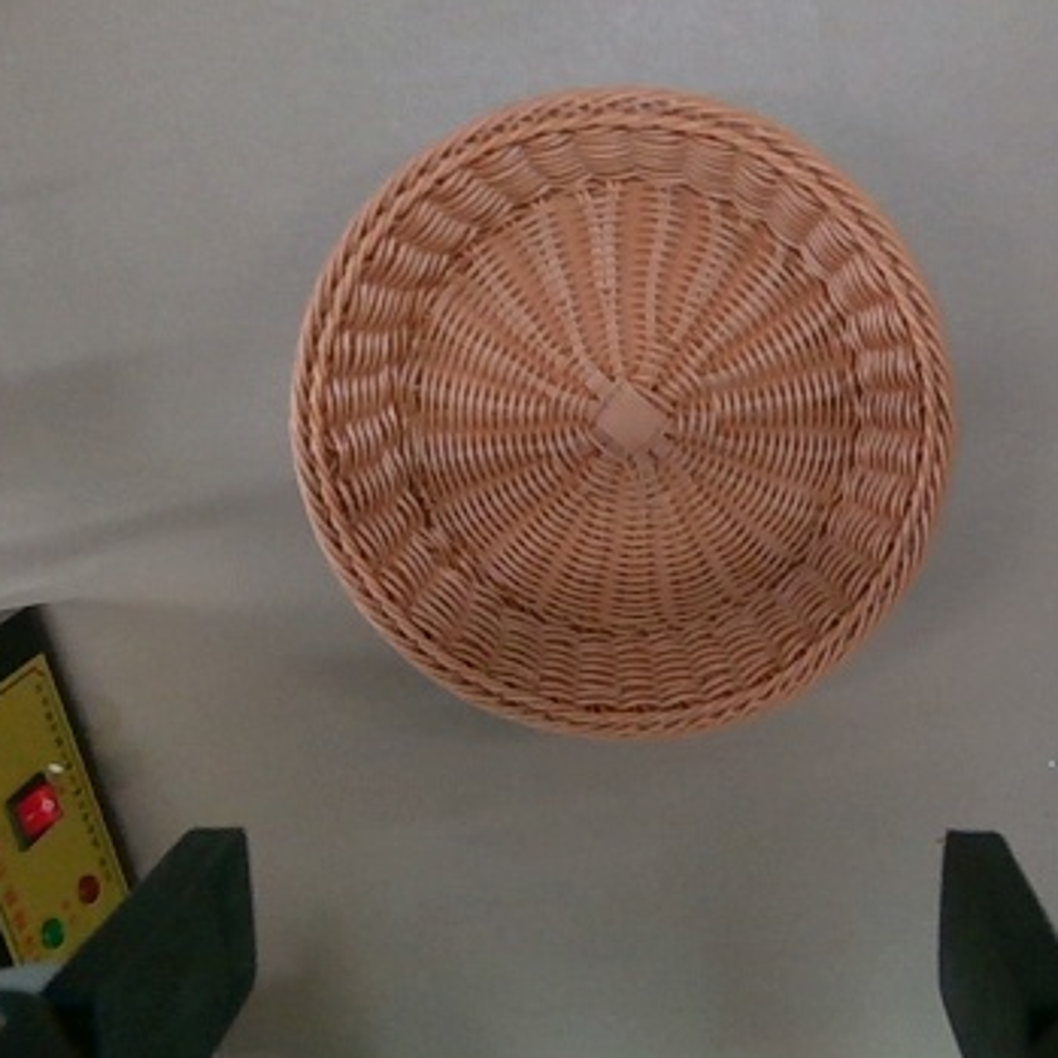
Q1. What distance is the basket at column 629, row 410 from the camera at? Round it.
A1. 56cm.

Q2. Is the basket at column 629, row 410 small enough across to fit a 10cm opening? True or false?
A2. False.

